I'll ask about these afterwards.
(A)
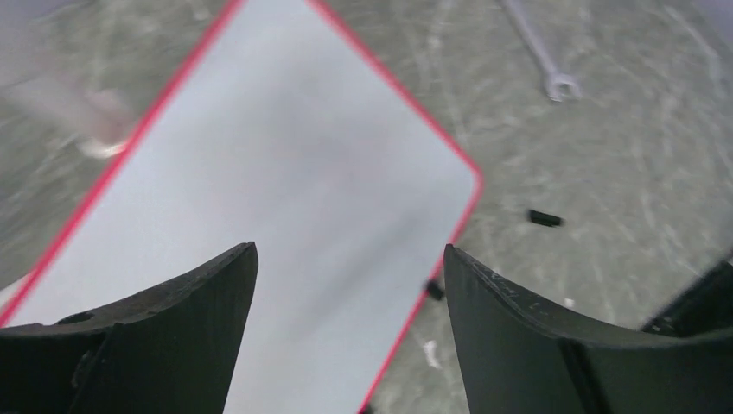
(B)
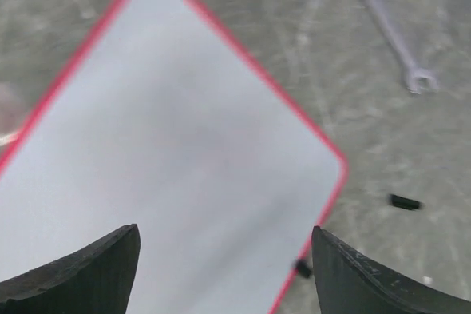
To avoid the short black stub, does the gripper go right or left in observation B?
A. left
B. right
A
